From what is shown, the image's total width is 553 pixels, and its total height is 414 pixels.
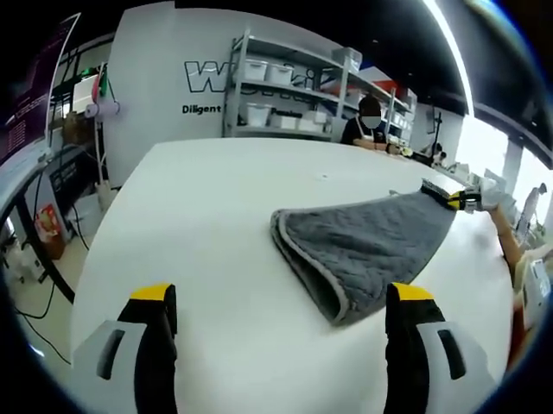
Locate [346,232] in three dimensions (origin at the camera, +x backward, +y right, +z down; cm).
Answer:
(-21.2, 8.1, 3.1)

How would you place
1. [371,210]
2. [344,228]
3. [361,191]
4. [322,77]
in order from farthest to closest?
[322,77]
[361,191]
[371,210]
[344,228]

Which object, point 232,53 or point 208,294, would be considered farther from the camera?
point 232,53

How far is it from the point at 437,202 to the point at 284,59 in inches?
113.17

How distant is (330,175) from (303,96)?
277.6cm

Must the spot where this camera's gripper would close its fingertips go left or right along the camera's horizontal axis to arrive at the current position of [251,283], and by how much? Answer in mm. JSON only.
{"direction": "left", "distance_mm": 24}

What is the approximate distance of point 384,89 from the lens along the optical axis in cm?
346.3

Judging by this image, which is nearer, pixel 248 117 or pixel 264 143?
pixel 264 143

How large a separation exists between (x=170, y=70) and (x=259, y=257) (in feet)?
8.613

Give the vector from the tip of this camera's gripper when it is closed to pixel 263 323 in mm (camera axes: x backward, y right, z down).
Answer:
(-2, -10, 43)

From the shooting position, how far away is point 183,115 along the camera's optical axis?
196.7 centimetres

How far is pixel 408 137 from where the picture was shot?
13.373ft

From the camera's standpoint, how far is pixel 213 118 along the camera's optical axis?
7.216ft

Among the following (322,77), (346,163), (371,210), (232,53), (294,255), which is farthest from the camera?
(322,77)

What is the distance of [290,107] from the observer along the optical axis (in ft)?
8.743

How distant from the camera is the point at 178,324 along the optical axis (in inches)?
4.24

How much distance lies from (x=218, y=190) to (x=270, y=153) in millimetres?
345

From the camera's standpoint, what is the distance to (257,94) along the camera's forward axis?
2323 millimetres

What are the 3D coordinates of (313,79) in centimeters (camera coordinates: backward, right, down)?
(-257.6, 57.5, -221.2)

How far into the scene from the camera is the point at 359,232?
8.58 inches

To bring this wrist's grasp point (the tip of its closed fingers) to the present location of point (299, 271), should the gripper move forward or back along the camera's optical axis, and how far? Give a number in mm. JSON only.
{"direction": "forward", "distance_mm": 49}

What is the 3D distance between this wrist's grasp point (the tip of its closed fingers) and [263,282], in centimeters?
4.7

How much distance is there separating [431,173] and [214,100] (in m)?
2.610

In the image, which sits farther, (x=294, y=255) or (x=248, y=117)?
(x=248, y=117)

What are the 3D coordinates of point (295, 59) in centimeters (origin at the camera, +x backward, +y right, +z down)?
(-212.7, 23.1, -226.1)

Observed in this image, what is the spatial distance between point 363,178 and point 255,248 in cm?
43.9

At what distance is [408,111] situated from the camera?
11.694 ft
